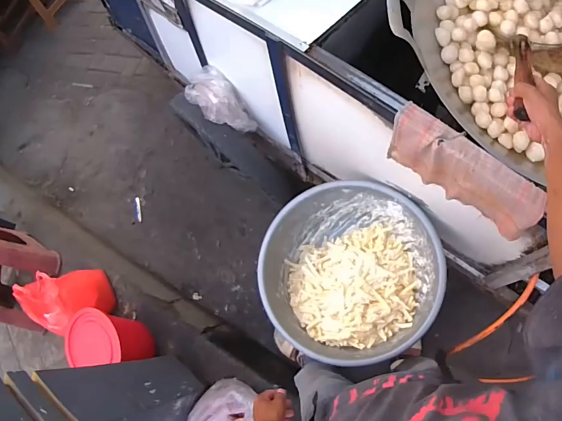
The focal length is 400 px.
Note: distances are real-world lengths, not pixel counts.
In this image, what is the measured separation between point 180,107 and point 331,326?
766 mm

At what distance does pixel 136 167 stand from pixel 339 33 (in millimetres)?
1403

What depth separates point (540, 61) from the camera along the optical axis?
0.715m

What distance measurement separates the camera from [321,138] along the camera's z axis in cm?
103.6

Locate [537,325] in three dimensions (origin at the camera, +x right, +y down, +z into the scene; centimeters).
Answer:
(24.2, 11.7, 31.9)

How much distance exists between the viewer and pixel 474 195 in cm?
63.6

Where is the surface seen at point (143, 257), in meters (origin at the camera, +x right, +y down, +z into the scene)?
(-0.632, 0.210, 1.726)

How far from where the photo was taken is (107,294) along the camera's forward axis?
1.362m

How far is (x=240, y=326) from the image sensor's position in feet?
4.971

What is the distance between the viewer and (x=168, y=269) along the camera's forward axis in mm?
1672

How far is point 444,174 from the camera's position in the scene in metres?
0.649

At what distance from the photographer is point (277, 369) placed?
1.383 meters

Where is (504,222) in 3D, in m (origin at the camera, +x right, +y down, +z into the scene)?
(0.389, 0.023, 0.623)

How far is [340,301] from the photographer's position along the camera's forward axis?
37.59 inches
